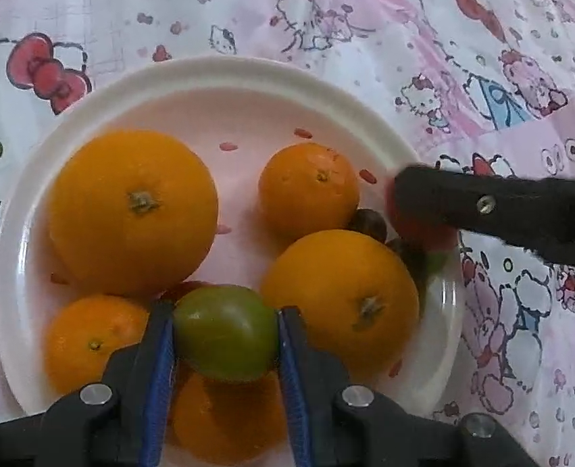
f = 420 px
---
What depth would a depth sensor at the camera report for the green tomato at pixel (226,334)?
approx. 4.2 inches
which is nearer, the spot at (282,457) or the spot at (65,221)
the spot at (65,221)
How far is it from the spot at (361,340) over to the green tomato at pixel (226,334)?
approx. 2.0 inches
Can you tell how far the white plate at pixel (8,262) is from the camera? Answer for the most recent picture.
approx. 5.1 inches
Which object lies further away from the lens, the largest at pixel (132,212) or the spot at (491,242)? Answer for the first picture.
the spot at (491,242)
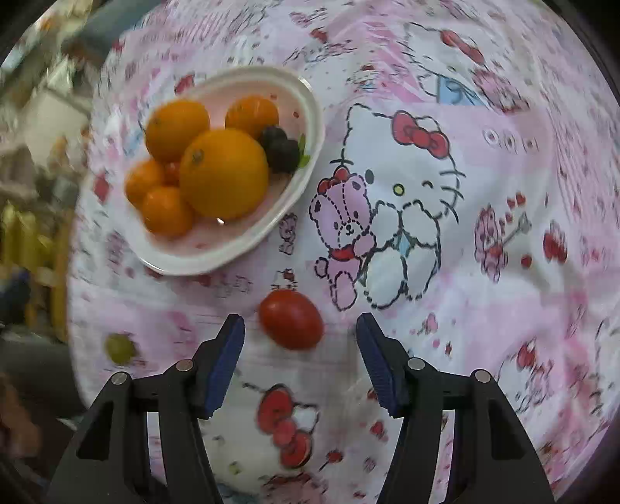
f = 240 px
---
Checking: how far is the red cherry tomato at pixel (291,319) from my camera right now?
approx. 5.0 inches
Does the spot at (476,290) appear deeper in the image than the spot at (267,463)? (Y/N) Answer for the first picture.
Y
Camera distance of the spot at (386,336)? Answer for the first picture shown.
approx. 5.4 inches
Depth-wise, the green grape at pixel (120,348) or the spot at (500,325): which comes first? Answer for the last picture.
the spot at (500,325)
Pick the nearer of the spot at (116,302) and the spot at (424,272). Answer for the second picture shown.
the spot at (424,272)
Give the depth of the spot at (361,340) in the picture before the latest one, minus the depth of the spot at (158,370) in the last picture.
-1.2 inches
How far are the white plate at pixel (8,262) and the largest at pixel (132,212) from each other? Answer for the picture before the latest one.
approx. 2.3 inches
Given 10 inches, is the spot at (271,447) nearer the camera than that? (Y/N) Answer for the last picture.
Y
